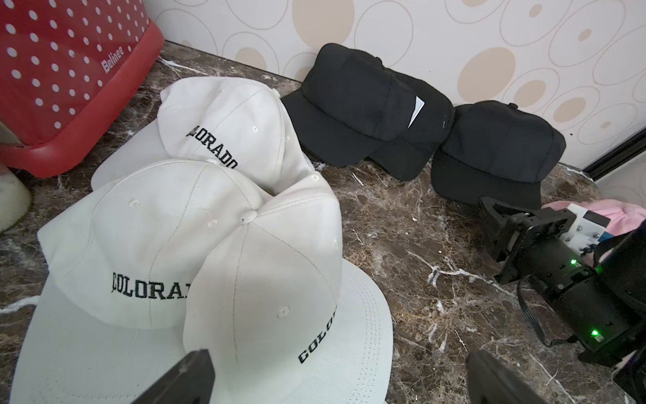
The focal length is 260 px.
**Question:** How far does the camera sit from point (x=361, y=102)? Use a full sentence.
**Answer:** In camera coordinates, point (x=361, y=102) has a depth of 38.6 centimetres.

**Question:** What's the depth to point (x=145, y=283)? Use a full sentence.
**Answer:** Point (x=145, y=283) appears at a camera distance of 20.0 centimetres.

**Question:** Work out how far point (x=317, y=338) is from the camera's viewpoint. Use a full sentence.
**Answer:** The camera is separated from point (x=317, y=338) by 21.2 centimetres.

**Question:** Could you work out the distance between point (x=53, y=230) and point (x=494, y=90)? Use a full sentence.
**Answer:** The Euclidean distance from point (x=53, y=230) to point (x=494, y=90) measures 70.5 centimetres.

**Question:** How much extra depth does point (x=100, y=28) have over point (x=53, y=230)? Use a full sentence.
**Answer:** Relative to point (x=53, y=230), point (x=100, y=28) is further back by 7.0 centimetres.

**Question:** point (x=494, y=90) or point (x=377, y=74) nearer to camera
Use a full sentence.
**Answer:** Between point (x=494, y=90) and point (x=377, y=74), the lens is nearest to point (x=377, y=74).

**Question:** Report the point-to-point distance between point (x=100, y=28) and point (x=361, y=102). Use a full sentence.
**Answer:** Point (x=361, y=102) lies at a distance from point (x=100, y=28) of about 31.2 centimetres.

